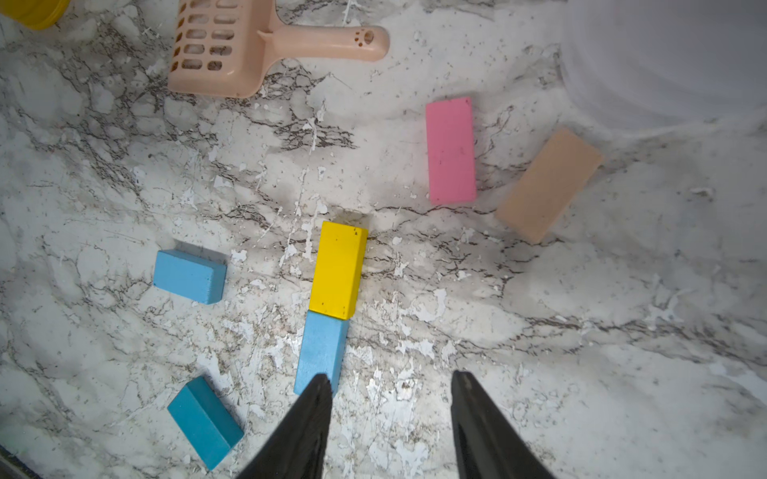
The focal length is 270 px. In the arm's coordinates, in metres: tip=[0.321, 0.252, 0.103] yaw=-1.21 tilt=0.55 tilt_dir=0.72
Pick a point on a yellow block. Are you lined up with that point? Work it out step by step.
Yellow block: at (342, 240)
Spot straight below the gripper: (415, 321)
Offset right in the picture ~ -0.049 m
Offset up in the picture ~ 0.053 m
Picture right, in the arm's axes = (cos(yaw), sin(yaw)) = (cos(-1.21), sin(-1.21)) = (0.353, -0.936)
Picture up, in the arm's axes = (-sin(yaw), cos(yaw)) = (0.936, 0.353)
Move = offset right * picture right + offset up * picture up = -0.049 * (0.353, -0.936) + 0.053 * (0.936, 0.353) = (0.032, 0.065) m
Goal = tip + move = (0.321, 0.252) + (0.032, 0.065) = (0.353, 0.317) m
Length of the move = sqrt(0.032**2 + 0.065**2) = 0.072 m
Lined up (within 0.02 m)? 0.072 >= 0.02, so no
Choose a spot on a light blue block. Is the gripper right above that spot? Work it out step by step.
Light blue block: at (187, 275)
Spot straight below the gripper: (415, 321)
Offset right in the picture ~ -0.181 m
Offset up in the picture ~ 0.027 m
Picture right, in the arm's axes = (cos(yaw), sin(yaw)) = (cos(-1.21), sin(-1.21)) = (0.353, -0.936)
Picture up, in the arm's axes = (-sin(yaw), cos(yaw)) = (0.936, 0.353)
Move = offset right * picture right + offset up * picture up = -0.181 * (0.353, -0.936) + 0.027 * (0.936, 0.353) = (-0.039, 0.179) m
Goal = tip + move = (0.321, 0.252) + (-0.039, 0.179) = (0.282, 0.431) m
Length of the move = sqrt((-0.039)**2 + 0.179**2) = 0.183 m
Lined up (within 0.02 m)? 0.183 >= 0.02, so no
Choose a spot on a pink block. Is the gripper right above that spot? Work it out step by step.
Pink block: at (448, 115)
Spot straight below the gripper: (415, 321)
Offset right in the picture ~ 0.023 m
Offset up in the picture ~ 0.127 m
Picture right, in the arm's axes = (cos(yaw), sin(yaw)) = (cos(-1.21), sin(-1.21)) = (0.353, -0.936)
Picture up, in the arm's axes = (-sin(yaw), cos(yaw)) = (0.936, 0.353)
Move = offset right * picture right + offset up * picture up = 0.023 * (0.353, -0.936) + 0.127 * (0.936, 0.353) = (0.127, 0.023) m
Goal = tip + move = (0.321, 0.252) + (0.127, 0.023) = (0.448, 0.275) m
Length of the move = sqrt(0.127**2 + 0.023**2) = 0.129 m
Lined up (within 0.02 m)? 0.129 >= 0.02, so no
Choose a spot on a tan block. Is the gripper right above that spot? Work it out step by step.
Tan block: at (563, 167)
Spot straight below the gripper: (415, 321)
Offset right in the picture ~ 0.088 m
Offset up in the picture ~ 0.093 m
Picture right, in the arm's axes = (cos(yaw), sin(yaw)) = (cos(-1.21), sin(-1.21)) = (0.353, -0.936)
Picture up, in the arm's axes = (-sin(yaw), cos(yaw)) = (0.936, 0.353)
Move = offset right * picture right + offset up * picture up = 0.088 * (0.353, -0.936) + 0.093 * (0.936, 0.353) = (0.118, -0.050) m
Goal = tip + move = (0.321, 0.252) + (0.118, -0.050) = (0.439, 0.202) m
Length of the move = sqrt(0.118**2 + (-0.050)**2) = 0.128 m
Lined up (within 0.02 m)? 0.128 >= 0.02, so no
